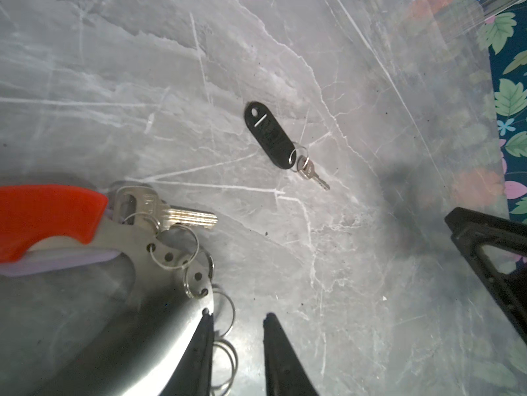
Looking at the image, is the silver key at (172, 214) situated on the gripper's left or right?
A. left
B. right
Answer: A. left
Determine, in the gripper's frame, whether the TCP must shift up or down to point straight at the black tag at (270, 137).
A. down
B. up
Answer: B. up
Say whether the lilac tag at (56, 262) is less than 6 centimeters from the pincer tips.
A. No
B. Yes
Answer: A. No
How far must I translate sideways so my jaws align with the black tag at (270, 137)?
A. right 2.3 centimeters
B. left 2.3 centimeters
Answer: A. right 2.3 centimeters
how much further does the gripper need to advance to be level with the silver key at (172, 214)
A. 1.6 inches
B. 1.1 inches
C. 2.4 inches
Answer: A. 1.6 inches
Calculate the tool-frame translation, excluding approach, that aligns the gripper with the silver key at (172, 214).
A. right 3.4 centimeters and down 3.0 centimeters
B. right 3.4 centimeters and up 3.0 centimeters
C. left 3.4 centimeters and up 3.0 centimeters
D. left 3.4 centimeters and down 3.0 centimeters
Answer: C. left 3.4 centimeters and up 3.0 centimeters
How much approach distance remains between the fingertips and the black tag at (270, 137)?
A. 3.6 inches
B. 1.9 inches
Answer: A. 3.6 inches
